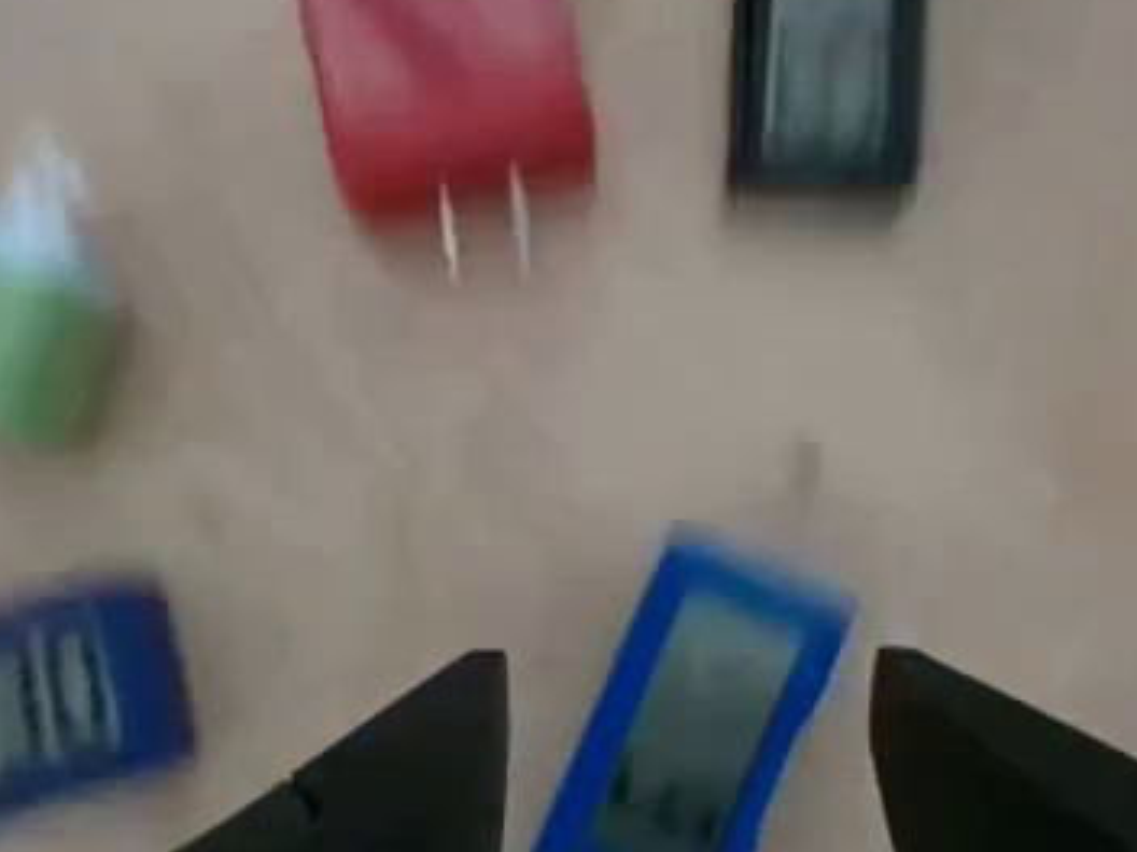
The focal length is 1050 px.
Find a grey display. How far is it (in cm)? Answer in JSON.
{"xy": [728, 650], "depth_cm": 17.8}
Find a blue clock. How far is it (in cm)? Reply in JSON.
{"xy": [17, 701], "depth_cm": 17.6}
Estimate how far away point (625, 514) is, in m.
0.194
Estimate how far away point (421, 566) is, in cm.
19.3
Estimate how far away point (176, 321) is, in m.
0.199
